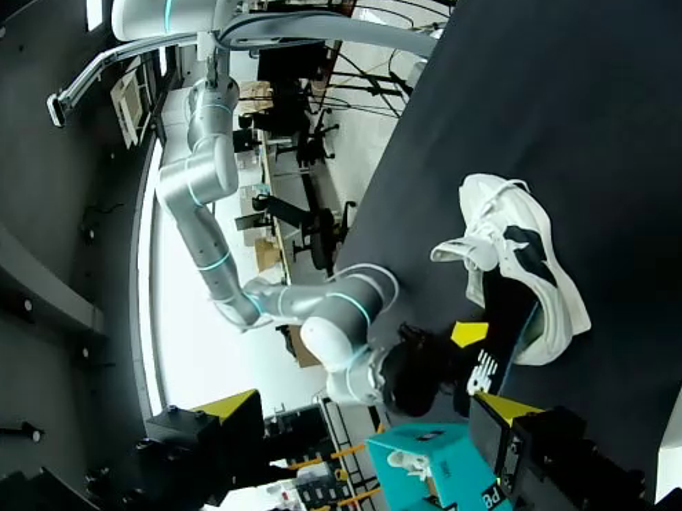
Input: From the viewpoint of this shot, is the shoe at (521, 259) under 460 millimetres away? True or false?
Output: true
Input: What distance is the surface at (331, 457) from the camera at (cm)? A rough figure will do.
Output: ~192 centimetres
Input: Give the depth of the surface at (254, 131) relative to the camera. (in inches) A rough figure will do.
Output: ~170 inches
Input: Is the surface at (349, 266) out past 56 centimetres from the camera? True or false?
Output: true
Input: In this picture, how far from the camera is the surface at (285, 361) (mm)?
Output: ~3153 millimetres
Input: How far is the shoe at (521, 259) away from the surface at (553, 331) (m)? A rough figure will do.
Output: ~0.09 metres
